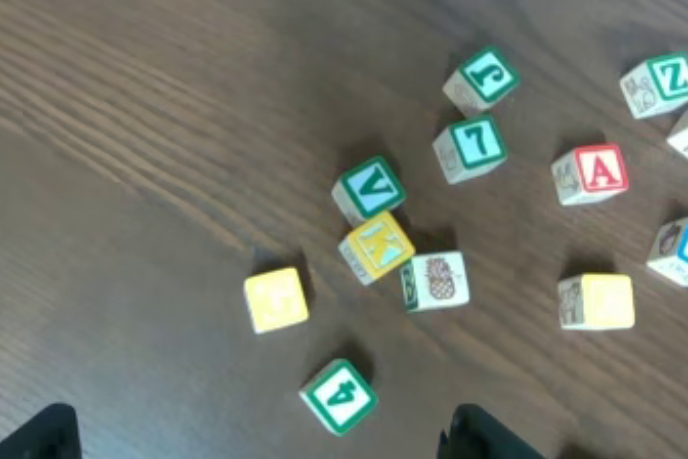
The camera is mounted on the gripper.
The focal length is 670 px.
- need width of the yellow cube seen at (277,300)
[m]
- 0.032 m.
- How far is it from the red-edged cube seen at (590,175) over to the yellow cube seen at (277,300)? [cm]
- 20.5 cm.
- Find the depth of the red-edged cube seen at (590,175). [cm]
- 40.0 cm.
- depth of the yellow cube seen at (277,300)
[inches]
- 14.7 in.
